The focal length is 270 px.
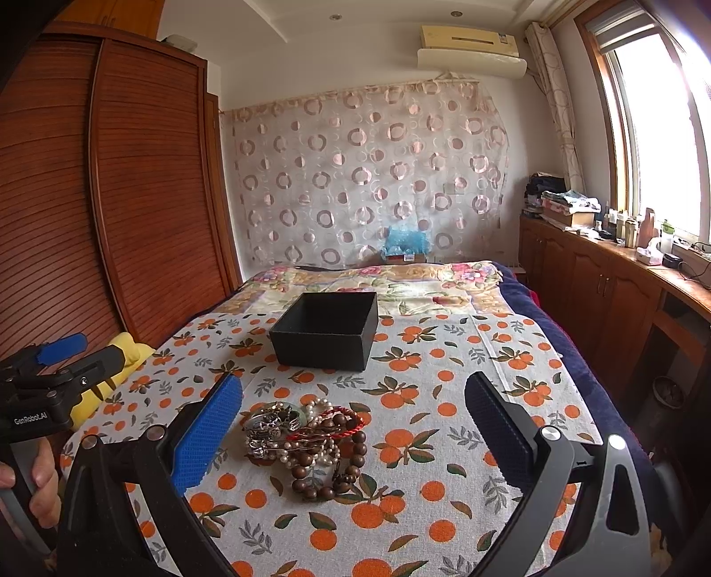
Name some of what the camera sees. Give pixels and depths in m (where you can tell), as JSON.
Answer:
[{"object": "open black box", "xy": [326, 330]}, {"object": "orange-print cloth", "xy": [444, 443], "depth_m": 0.229}]

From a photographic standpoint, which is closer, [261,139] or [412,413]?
[412,413]

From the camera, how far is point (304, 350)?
350mm

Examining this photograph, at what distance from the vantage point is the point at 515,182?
1771 millimetres

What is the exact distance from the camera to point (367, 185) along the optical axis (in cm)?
200.2

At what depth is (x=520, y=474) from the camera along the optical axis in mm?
56

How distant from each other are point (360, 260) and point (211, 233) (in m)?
1.26

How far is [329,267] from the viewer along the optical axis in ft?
7.57

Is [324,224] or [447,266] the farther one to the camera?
[324,224]

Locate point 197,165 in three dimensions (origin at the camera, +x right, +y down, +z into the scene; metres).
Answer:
(-0.795, -0.680, 1.109)

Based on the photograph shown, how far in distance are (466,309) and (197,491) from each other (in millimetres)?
1048

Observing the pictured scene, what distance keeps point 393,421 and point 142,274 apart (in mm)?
1058

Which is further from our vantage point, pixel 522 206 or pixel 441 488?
pixel 522 206

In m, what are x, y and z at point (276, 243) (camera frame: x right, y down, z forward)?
(-0.674, -0.485, 2.287)

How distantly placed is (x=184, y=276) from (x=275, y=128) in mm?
1521

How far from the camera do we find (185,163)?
1.02m

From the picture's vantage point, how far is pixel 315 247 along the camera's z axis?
7.405 feet

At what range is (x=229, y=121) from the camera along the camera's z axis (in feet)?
6.10
